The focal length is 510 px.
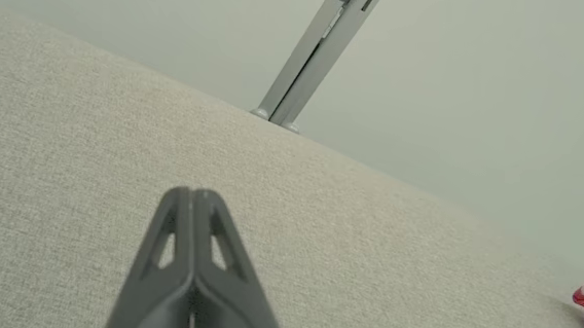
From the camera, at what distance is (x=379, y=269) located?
1.333 feet

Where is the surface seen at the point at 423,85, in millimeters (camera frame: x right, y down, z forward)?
(224, -138, 957)

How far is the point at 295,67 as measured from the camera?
0.902m

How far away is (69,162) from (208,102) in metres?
0.215

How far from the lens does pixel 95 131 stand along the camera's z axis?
0.337 metres

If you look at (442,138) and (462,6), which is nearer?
(462,6)

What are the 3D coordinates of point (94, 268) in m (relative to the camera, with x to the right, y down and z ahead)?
(-0.102, 0.055, 0.248)

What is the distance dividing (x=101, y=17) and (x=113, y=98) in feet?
1.533

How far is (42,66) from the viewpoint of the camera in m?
0.371

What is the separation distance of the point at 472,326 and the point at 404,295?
0.065 metres

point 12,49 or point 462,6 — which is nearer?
point 12,49

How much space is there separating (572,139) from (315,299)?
2.963ft

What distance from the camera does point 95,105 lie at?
1.202 ft

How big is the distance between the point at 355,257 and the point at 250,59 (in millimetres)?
552

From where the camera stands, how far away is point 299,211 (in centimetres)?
41.0

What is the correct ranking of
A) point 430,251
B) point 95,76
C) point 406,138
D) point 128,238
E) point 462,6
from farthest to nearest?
point 406,138, point 462,6, point 430,251, point 95,76, point 128,238

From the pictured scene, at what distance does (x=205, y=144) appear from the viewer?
1.345 ft

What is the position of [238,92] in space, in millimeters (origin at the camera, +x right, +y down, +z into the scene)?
(-96, -130, 906)

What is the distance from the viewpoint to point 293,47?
34.62 inches

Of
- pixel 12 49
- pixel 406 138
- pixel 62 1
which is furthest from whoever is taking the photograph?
pixel 406 138

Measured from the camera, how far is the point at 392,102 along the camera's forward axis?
38.05 inches

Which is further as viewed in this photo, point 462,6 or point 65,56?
point 462,6

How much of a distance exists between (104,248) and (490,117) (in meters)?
0.892
